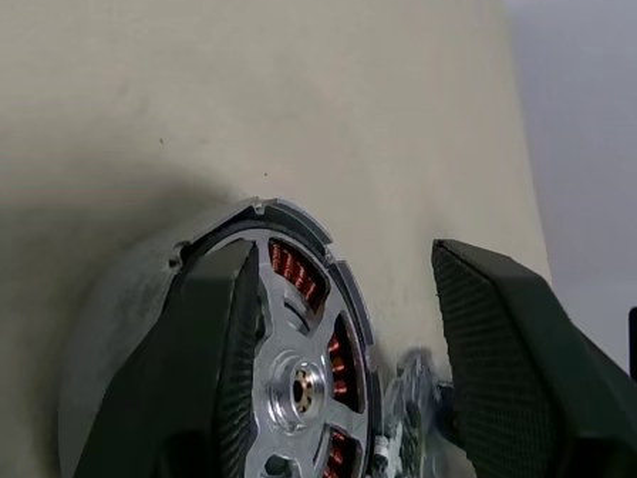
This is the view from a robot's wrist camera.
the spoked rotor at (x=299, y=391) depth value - 13.4 centimeters
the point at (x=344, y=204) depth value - 26.1 centimeters
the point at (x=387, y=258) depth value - 29.1 centimeters
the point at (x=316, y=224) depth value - 16.8 centimeters
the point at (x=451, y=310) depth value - 9.8 centimeters
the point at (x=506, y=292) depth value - 7.7 centimeters
